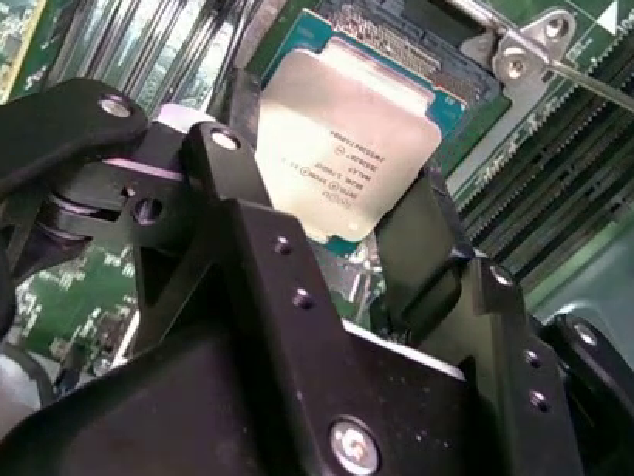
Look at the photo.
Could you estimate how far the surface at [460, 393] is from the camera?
The camera is 9.4cm from the surface at [460, 393].
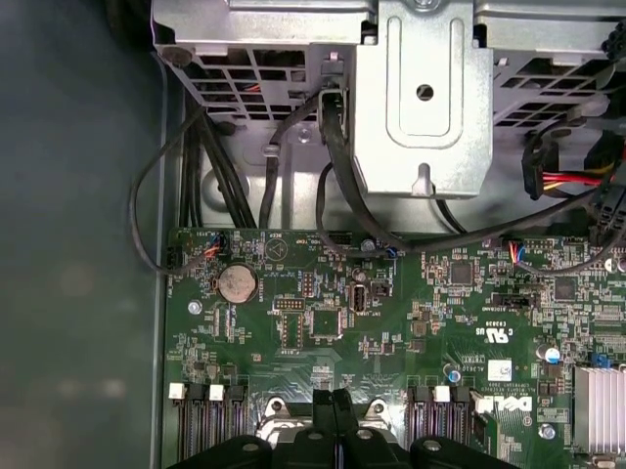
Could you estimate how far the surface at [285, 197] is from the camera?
The camera is 23.0cm from the surface at [285, 197].
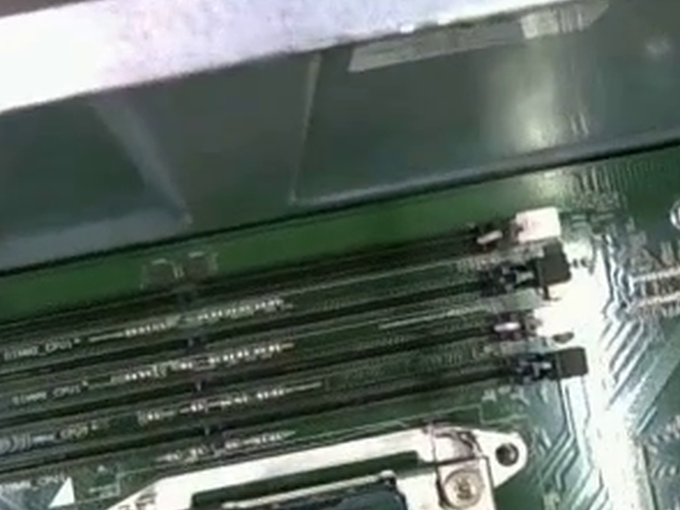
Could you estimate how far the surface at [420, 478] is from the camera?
The camera is 20.3cm from the surface at [420, 478].
